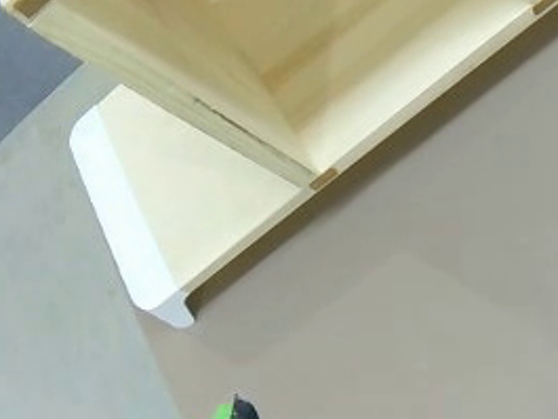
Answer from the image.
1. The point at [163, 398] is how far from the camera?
158.2 centimeters
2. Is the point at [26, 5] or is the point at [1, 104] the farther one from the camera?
the point at [1, 104]
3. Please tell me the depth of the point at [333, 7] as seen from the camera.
53.9 centimeters
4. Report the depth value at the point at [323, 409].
54.7 centimeters
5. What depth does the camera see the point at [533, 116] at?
51.9 centimeters
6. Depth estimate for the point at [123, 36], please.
33.9 centimeters
